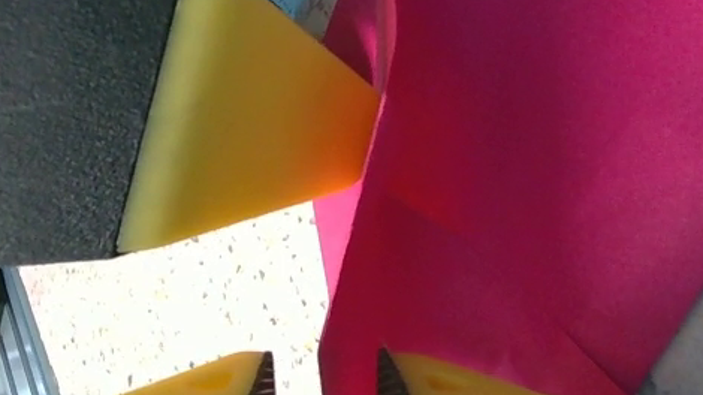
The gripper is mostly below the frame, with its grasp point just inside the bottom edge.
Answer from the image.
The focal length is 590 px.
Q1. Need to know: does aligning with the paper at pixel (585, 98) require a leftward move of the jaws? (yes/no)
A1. No.

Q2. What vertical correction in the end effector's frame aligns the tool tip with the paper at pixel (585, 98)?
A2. Up 41 mm.

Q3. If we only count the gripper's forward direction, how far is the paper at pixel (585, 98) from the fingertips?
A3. 19 mm.

